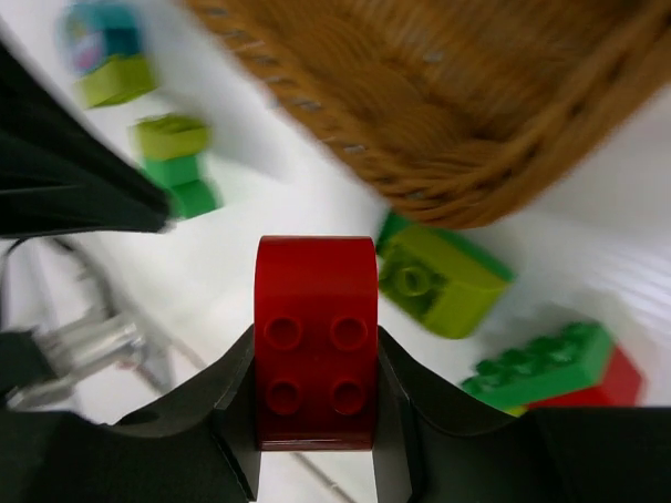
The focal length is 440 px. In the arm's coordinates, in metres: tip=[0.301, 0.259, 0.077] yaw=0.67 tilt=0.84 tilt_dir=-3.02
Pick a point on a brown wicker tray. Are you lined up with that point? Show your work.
Brown wicker tray: pixel (461, 103)
Spot straight below the gripper: (408, 276)
Offset right in the picture ≈ 0.006 m
Offset up in the picture ≈ 0.068 m
Picture right, in the arm's axes = (cos(yaw), sin(yaw)) = (cos(0.67), sin(0.67)) = (0.784, 0.621)
Picture up, in the arm's axes = (-sin(yaw), cos(yaw)) = (-0.621, 0.784)
Move = offset right * picture right + offset up * picture up = 0.006 * (0.784, 0.621) + 0.068 * (-0.621, 0.784) = (-0.038, 0.057) m
Goal = tip + move = (0.301, 0.259) + (-0.038, 0.057) = (0.263, 0.316) m
Distance to move = sqrt((-0.038)^2 + 0.057^2) = 0.069 m
Lined up (within 0.02 m)? 0.069 >= 0.02, so no
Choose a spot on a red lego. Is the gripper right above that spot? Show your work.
Red lego: pixel (315, 283)
Spot straight below the gripper: (408, 276)
Offset right in the picture ≈ 0.019 m (measured in the arm's xy plane; from this camera angle, the point appears left of the landing spot)
Offset up in the picture ≈ 0.034 m
Picture right, in the arm's axes = (cos(yaw), sin(yaw)) = (cos(0.67), sin(0.67)) = (0.784, 0.621)
Picture up, in the arm's axes = (-sin(yaw), cos(yaw)) = (-0.621, 0.784)
Move = offset right * picture right + offset up * picture up = 0.019 * (0.784, 0.621) + 0.034 * (-0.621, 0.784) = (-0.006, 0.038) m
Goal = tip + move = (0.301, 0.259) + (-0.006, 0.038) = (0.295, 0.297) m
Distance to move = sqrt((-0.006)^2 + 0.038^2) = 0.038 m
Lined up (within 0.02 m)? 0.038 >= 0.02, so no
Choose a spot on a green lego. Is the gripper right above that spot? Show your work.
Green lego: pixel (568, 362)
Spot straight below the gripper: (408, 276)
Offset right in the picture ≈ 0.066 m
Offset up in the picture ≈ -0.014 m
Picture right, in the arm's axes = (cos(yaw), sin(yaw)) = (cos(0.67), sin(0.67)) = (0.784, 0.621)
Picture up, in the arm's axes = (-sin(yaw), cos(yaw)) = (-0.621, 0.784)
Move = offset right * picture right + offset up * picture up = 0.066 * (0.784, 0.621) + (-0.014) * (-0.621, 0.784) = (0.060, 0.030) m
Goal = tip + move = (0.301, 0.259) + (0.060, 0.030) = (0.361, 0.289) m
Distance to move = sqrt(0.060^2 + 0.030^2) = 0.067 m
Lined up (within 0.02 m)? 0.067 >= 0.02, so no
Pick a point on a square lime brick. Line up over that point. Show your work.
Square lime brick: pixel (173, 135)
Spot straight below the gripper: (408, 276)
Offset right in the picture ≈ -0.171 m
Offset up in the picture ≈ 0.040 m
Picture right, in the arm's axes = (cos(yaw), sin(yaw)) = (cos(0.67), sin(0.67)) = (0.784, 0.621)
Picture up, in the arm's axes = (-sin(yaw), cos(yaw)) = (-0.621, 0.784)
Move = offset right * picture right + offset up * picture up = -0.171 * (0.784, 0.621) + 0.040 * (-0.621, 0.784) = (-0.159, -0.075) m
Goal = tip + move = (0.301, 0.259) + (-0.159, -0.075) = (0.142, 0.184) m
Distance to move = sqrt((-0.159)^2 + (-0.075)^2) = 0.176 m
Lined up before moving (within 0.02 m)? 0.176 >= 0.02, so no
